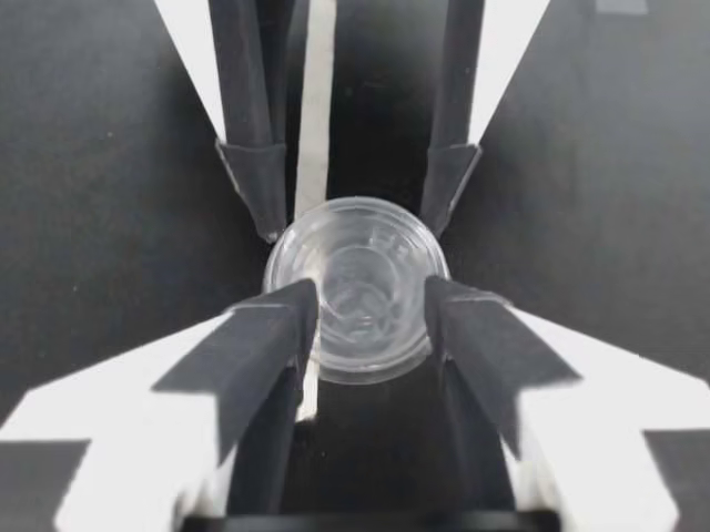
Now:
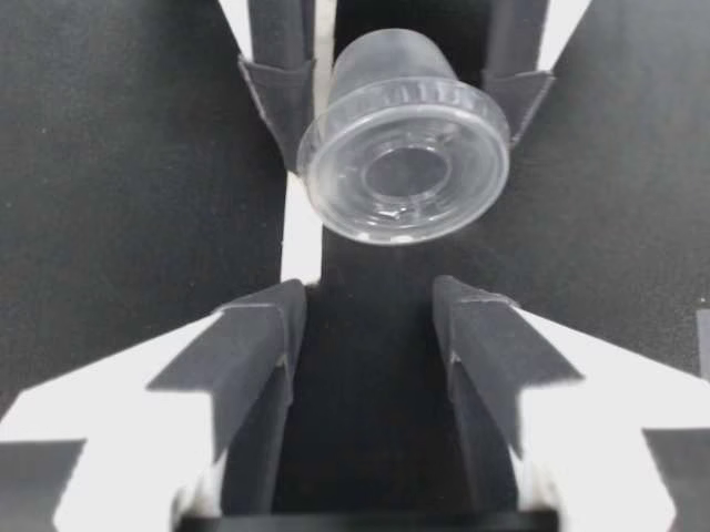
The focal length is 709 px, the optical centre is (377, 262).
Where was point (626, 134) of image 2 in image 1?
[582, 273]
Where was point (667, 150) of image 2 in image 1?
[619, 285]
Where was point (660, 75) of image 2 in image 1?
[610, 220]
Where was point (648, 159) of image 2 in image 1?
[603, 294]
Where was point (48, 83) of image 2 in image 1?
[78, 244]
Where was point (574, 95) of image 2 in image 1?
[535, 240]
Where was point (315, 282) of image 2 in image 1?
[311, 414]
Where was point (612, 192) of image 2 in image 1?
[572, 325]
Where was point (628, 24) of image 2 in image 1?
[579, 177]
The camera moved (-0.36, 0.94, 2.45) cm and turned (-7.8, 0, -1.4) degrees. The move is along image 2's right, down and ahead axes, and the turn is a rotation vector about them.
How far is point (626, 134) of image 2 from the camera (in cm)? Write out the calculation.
Same point in image 1: (582, 273)
Lens distortion: small
Without the rotation = (582, 273) rotated by (7.8, 0, 1.4) degrees = (584, 181)
Shift in y = 181 − 134 = 47 px
Pixels from centre = 181 − 262 = -81 px
Depth = (focal length × move down − pixels from centre × move ahead) / shift = (709 × 0.94 − (-81) × 2.45) / 47 = (666.46 − (-198.45)) / 47 = 864.91 / 47 = 18.4 cm
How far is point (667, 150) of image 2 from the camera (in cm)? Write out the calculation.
Same point in image 1: (619, 285)
Lens distortion: small
Without the rotation = (619, 285) rotated by (7.8, 0, 1.4) degrees = (621, 194)
Shift in x = 621 − 667 = -46 px
Pixels from centre = 621 − 377 = 244 px
Depth = (focal length × move right − pixels from centre × move ahead) / shift = (709 × (-0.36) − 244 × 2.45) / (-46) = (-255.24 − 597.8) / (-46) = -853.04 / (-46) = 18.5 cm
